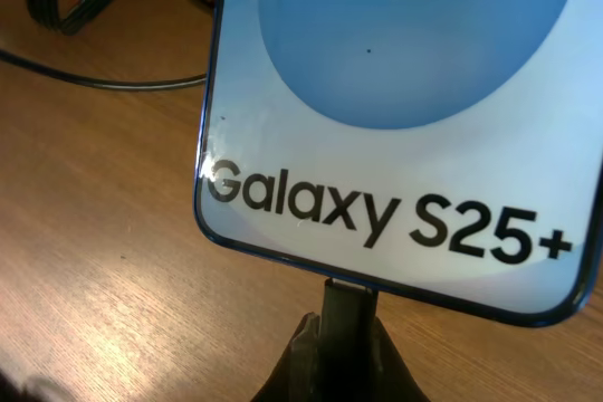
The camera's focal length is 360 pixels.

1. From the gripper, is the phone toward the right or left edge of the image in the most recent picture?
right
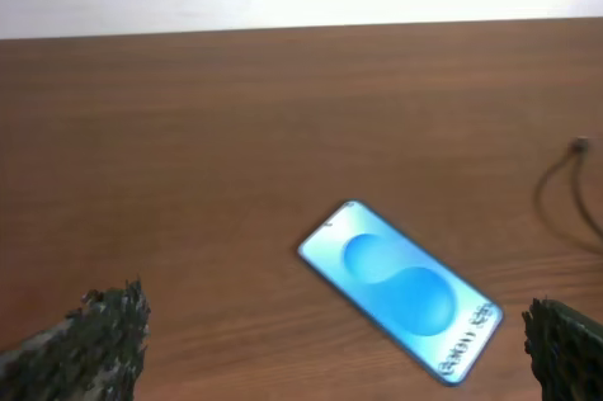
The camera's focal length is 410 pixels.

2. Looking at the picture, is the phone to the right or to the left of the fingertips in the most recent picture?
right
